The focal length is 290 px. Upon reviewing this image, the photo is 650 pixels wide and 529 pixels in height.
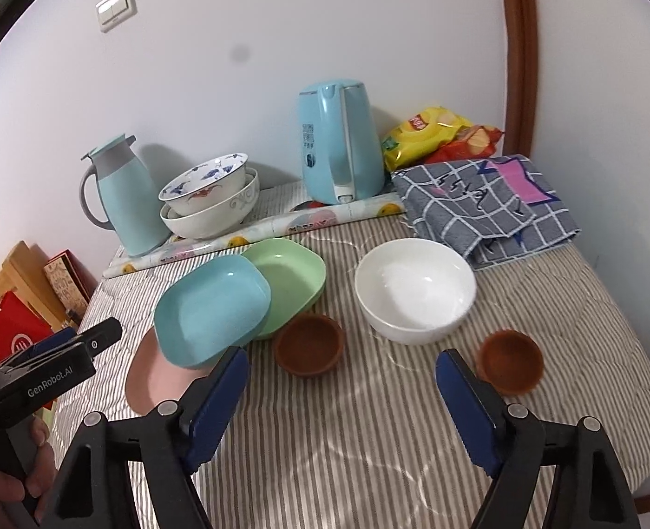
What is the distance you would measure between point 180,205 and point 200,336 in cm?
23.5

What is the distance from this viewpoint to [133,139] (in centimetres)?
43.8

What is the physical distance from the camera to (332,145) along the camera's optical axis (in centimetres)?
35.8

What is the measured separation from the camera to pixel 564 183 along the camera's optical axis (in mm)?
429

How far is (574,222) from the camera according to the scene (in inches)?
12.26

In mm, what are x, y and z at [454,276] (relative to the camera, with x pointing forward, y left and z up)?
(283, -138, -12)

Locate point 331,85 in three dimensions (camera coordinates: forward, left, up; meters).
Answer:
(0.328, -0.005, 0.238)

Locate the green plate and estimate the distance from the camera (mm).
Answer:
(289, 278), 384 mm

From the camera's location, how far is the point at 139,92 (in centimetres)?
41.6

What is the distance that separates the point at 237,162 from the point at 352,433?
49.9 centimetres

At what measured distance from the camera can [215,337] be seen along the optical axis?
296 mm

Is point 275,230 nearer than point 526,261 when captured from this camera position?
No

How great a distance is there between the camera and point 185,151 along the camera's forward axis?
524 millimetres

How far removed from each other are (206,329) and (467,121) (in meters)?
0.528

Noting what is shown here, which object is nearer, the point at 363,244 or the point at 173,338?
the point at 173,338

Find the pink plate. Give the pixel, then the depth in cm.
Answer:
[149,377], 30.1 cm

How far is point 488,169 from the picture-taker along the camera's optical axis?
37.7 centimetres

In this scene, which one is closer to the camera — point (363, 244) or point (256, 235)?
point (363, 244)

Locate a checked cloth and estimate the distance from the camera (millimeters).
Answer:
(489, 204), 369 millimeters

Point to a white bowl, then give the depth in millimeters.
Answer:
(415, 288), 312 millimeters

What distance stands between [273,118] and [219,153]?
135 millimetres
